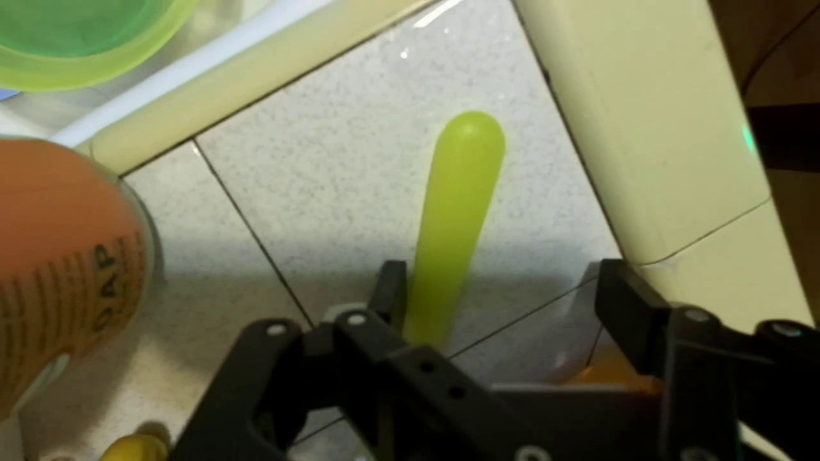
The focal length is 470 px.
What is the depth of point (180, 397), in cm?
16.4
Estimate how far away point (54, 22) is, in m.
0.25
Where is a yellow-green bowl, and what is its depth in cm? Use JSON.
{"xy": [38, 68], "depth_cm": 24.1}
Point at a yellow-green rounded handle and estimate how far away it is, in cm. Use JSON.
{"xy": [468, 157], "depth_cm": 15.3}
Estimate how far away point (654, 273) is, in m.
0.16
